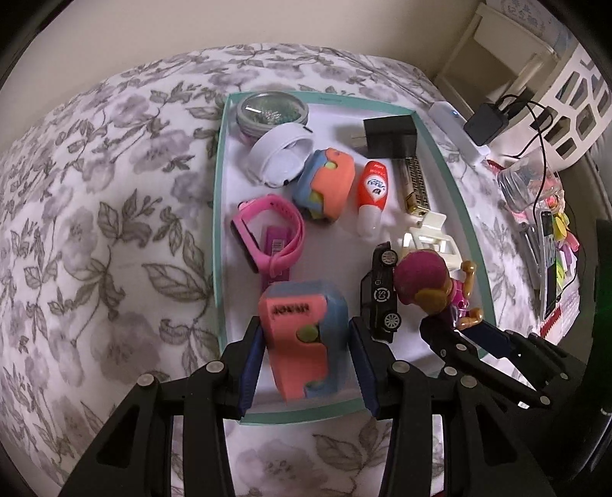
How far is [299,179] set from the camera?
0.627 feet

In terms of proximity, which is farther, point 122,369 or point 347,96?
point 347,96

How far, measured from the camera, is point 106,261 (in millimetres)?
155

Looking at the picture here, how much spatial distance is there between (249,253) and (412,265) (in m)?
0.11

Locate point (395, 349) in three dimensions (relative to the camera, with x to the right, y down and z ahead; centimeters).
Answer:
(7.3, 8.1, 16.8)

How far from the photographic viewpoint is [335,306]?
0.10 meters

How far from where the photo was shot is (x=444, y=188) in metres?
0.23

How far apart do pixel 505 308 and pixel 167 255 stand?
0.36 meters

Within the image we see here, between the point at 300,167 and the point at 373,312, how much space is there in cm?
13.4

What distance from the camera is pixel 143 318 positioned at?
147mm

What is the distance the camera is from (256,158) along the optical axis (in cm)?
17.2

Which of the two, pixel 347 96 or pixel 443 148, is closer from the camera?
pixel 347 96

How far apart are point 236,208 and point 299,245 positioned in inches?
2.70

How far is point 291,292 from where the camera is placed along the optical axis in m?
0.10

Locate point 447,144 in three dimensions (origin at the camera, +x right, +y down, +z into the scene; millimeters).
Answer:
(213, -161, 285)

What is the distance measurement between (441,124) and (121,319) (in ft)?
1.55

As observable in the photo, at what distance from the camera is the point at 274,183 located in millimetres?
193

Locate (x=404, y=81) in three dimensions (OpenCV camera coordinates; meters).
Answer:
(0.191, -0.329, 0.344)

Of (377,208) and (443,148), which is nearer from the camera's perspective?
(377,208)

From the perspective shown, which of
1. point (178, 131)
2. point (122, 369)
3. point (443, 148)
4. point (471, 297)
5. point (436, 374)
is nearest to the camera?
point (122, 369)

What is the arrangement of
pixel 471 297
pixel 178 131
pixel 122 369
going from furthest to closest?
1. pixel 178 131
2. pixel 471 297
3. pixel 122 369

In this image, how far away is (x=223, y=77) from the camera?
10.19 inches

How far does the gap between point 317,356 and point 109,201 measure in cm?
23.8
